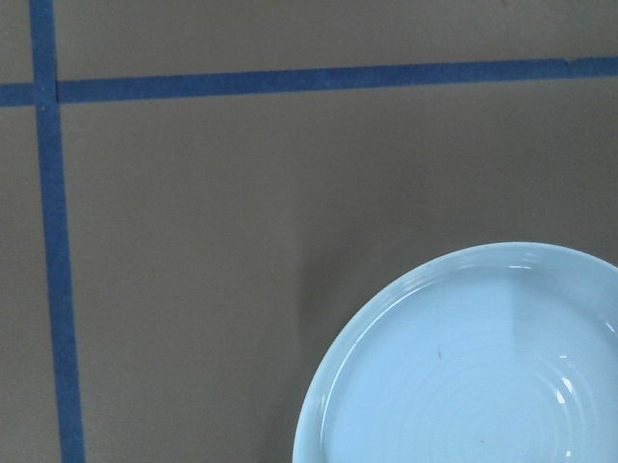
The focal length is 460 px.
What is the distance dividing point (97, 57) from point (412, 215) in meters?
0.146

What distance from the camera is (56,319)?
18.7 cm

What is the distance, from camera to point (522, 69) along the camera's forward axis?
197mm

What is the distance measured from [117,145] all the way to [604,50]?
0.214 metres

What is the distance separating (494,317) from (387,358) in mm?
52

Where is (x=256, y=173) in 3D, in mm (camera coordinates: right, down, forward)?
(-22, -28, 190)

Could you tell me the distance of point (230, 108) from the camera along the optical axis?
189 mm

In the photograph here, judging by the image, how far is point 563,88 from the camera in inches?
7.79

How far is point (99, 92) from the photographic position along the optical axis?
187 millimetres

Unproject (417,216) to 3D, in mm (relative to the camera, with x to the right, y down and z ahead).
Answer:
(47, -10, 195)

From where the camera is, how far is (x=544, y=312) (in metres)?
0.205

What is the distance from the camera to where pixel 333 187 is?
0.193 metres

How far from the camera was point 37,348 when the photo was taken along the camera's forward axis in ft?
0.610

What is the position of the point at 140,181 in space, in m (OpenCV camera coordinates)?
(-0.069, -0.024, 0.187)

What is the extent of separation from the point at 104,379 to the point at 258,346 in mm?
65

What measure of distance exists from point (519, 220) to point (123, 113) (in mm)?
174

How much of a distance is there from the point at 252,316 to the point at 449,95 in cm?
12.7

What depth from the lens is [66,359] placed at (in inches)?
7.38
